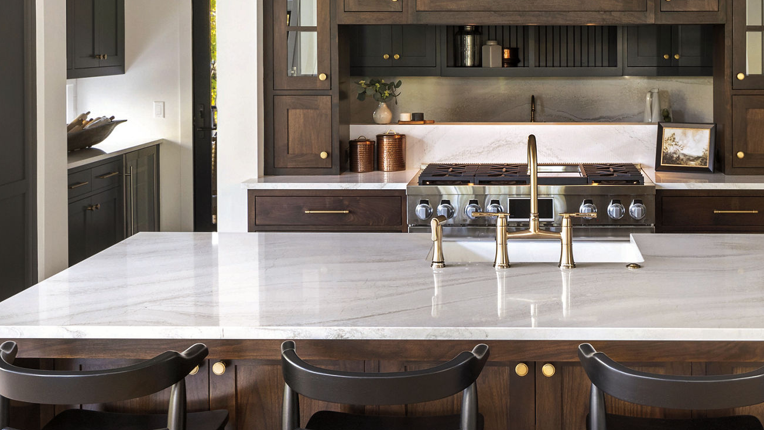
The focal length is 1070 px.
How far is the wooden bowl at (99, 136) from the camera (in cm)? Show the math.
Endpoints: (67, 137), (126, 120)
Real span: about 35.3 cm
Span in pixels = sqrt((126 - 67)^2 + (137 - 120)^2) = 61 px
Distance from the camera = focal length * real span / span in pixels = 1070 * 35.3 / 61 = 619.2 cm
